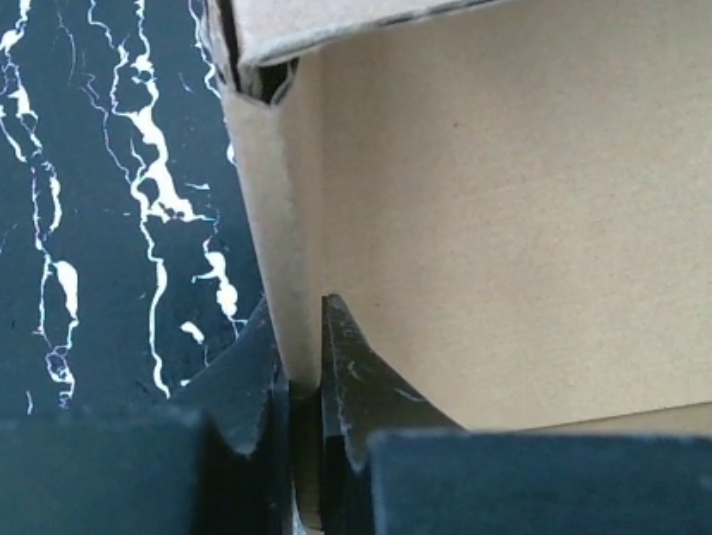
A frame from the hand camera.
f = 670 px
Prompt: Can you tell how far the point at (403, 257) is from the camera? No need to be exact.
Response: 19 cm

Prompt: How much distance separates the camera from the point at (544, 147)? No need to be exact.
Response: 18 cm

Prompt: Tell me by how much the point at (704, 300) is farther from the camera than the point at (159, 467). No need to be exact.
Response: 17 cm

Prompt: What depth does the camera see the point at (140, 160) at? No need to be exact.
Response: 30 cm

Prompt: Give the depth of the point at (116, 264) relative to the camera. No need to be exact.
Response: 29 cm

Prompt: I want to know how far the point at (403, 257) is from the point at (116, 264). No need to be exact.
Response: 15 cm

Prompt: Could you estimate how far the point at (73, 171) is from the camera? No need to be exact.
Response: 30 cm

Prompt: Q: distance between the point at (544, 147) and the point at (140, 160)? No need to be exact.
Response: 19 cm

